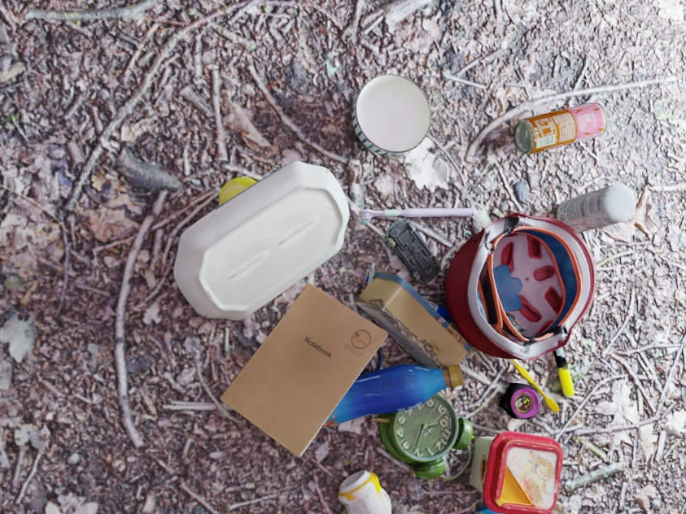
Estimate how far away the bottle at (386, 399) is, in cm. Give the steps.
Opposite edges: (329, 415), (463, 382)
True size ~ 19.4 cm
Size in pixels = sqrt((463 - 329)**2 + (415 - 382)**2) = 138 px
Focal length ~ 750 px
Distance = focal length * true size / size in pixels = 750 * 19.4 / 138 = 105.4 cm
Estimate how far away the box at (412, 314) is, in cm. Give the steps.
Opposite edges: (369, 277), (462, 360)
True size ~ 17.9 cm
Size in pixels = sqrt((462 - 369)**2 + (360 - 277)**2) = 125 px
Distance = focal length * true size / size in pixels = 750 * 17.9 / 125 = 107.4 cm
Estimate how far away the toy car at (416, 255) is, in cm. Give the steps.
Opposite edges: (391, 224), (434, 278)
True size ~ 10.4 cm
Size in pixels = sqrt((434 - 391)**2 + (278 - 224)**2) = 69 px
Distance = focal length * true size / size in pixels = 750 * 10.4 / 69 = 113.0 cm
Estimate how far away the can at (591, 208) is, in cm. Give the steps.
Opposite edges: (556, 218), (636, 199)
True size ~ 12.9 cm
Size in pixels = sqrt((636 - 556)**2 + (218 - 199)**2) = 82 px
Distance = focal length * true size / size in pixels = 750 * 12.9 / 82 = 118.0 cm
